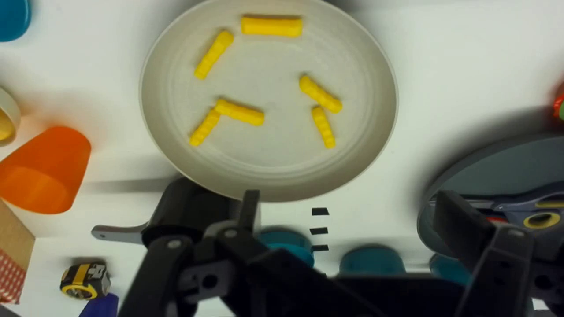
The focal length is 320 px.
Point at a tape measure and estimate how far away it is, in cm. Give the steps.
Position in the image: (86, 280)
Edge pixels: (82, 263), (87, 300)
Apparent span = sqrt((87 - 82)^2 + (300 - 263)^2) = 37 px
Actual span: about 6.4 cm
Depth = focal length * actual span / apparent span = 320 * 6.4 / 37 = 55.4 cm
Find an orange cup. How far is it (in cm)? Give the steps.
Position in the image: (48, 169)
Edge pixels: (30, 211), (54, 126)
Apparent span = sqrt((54 - 30)^2 + (211 - 126)^2) = 88 px
Actual span: about 9.6 cm
Depth = focal length * actual span / apparent span = 320 * 9.6 / 88 = 34.9 cm
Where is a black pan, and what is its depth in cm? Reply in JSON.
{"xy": [184, 206], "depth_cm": 37.9}
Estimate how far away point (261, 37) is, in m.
0.293
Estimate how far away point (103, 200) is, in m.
0.462
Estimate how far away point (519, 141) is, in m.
0.358
